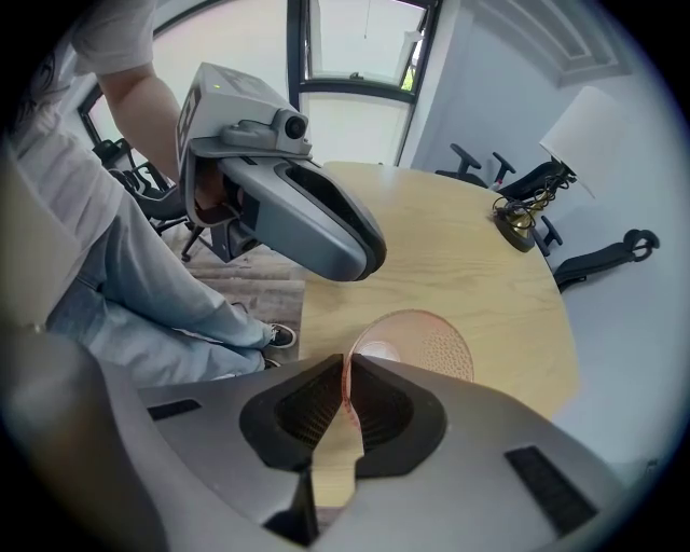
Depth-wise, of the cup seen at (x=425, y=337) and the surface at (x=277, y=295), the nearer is the cup seen at (x=425, y=337).
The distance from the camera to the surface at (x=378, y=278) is 21 cm.
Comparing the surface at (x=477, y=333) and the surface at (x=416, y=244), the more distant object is the surface at (x=416, y=244).
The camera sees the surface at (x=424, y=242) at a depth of 25 cm.
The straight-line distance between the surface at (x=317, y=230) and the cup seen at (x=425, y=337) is 12 cm.
